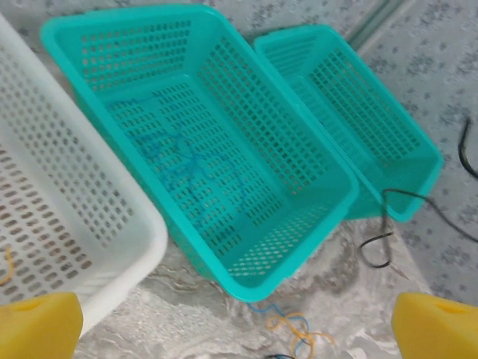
How much more forward travel do the fingers need to be level with the teal basket seen at (249, 187)? ~36.2 centimeters.
How far sideways must you move the gripper to be aligned with the white basket seen at (56, 199)? Left by 19.1 centimeters.
Would lining up on the teal basket seen at (249, 187) mean heading right? Answer yes or no. Yes.
Along the approach direction, how far is the white basket seen at (56, 199) past the fingertips? ~22.5 centimeters.
